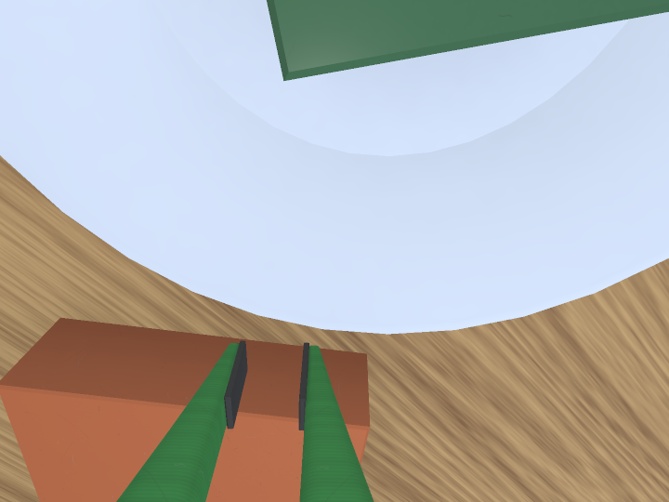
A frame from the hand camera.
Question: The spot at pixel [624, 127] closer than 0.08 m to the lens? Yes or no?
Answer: No.

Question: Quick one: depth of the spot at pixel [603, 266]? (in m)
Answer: Approximately 0.110 m.

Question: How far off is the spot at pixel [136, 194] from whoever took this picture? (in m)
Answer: Approximately 0.110 m.

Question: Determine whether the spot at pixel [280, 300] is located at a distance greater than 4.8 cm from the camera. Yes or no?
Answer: Yes.

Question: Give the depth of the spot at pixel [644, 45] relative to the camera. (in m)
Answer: Approximately 0.099 m.

